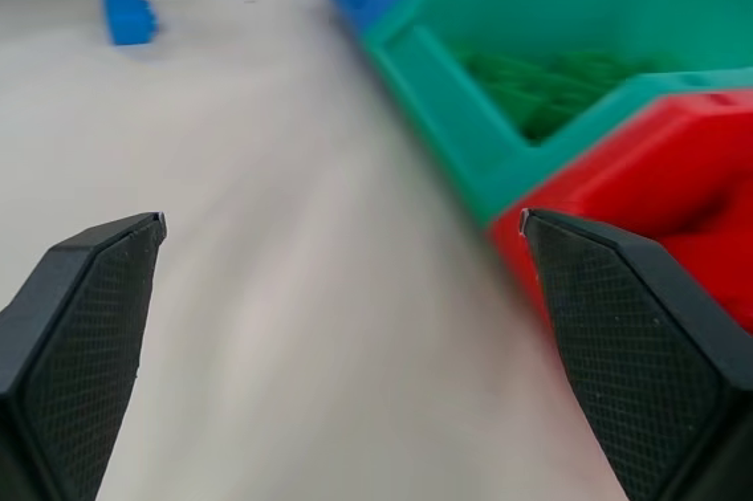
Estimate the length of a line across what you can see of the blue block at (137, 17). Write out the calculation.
Physical size ≈ 2.4 cm
Edge pixels: (105, 17), (155, 17)
Size in pixels = 155 - 105 = 50 px
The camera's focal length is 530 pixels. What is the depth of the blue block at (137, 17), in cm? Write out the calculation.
Distance from the camera = focal length · physical size / size in pixels = 530 · 2.4 / 50 = 25.4 cm
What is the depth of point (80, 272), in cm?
6.9
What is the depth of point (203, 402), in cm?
15.5
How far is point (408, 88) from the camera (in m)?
0.225
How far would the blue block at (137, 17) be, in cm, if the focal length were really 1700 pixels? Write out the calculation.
Distance from the camera = focal length · physical size / size in pixels = 1700 · 2.4 / 50 = 81.6 cm
